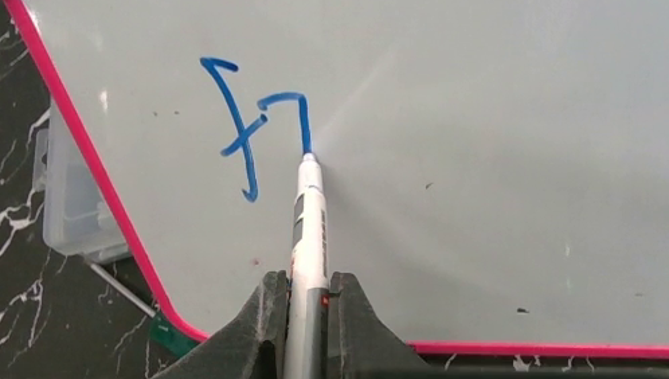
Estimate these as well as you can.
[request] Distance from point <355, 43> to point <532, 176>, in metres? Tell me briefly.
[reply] Roughly 0.072m in a straight line.
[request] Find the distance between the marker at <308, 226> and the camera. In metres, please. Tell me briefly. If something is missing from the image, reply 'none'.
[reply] Depth: 0.164m.
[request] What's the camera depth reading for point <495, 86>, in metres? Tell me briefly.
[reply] About 0.176m.
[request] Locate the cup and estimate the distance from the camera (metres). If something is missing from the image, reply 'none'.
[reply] none
